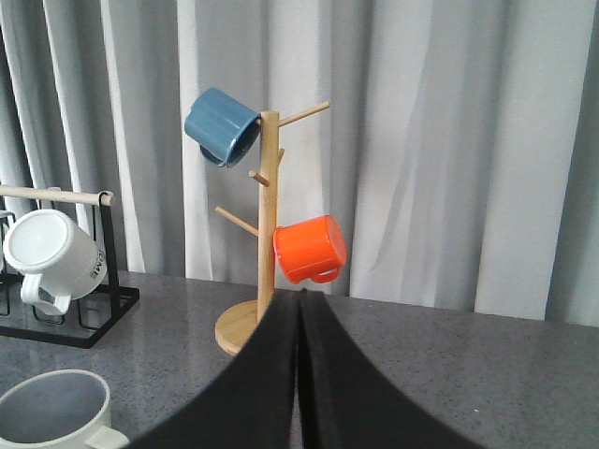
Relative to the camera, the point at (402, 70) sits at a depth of 0.590 m.
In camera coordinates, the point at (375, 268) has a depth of 0.693 m.
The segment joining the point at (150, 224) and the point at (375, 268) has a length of 0.371 m.
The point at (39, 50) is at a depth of 0.696 m.
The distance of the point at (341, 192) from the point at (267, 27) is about 0.253 m.
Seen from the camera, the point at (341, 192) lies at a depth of 0.682 m.
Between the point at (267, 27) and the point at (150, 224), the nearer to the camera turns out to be the point at (267, 27).
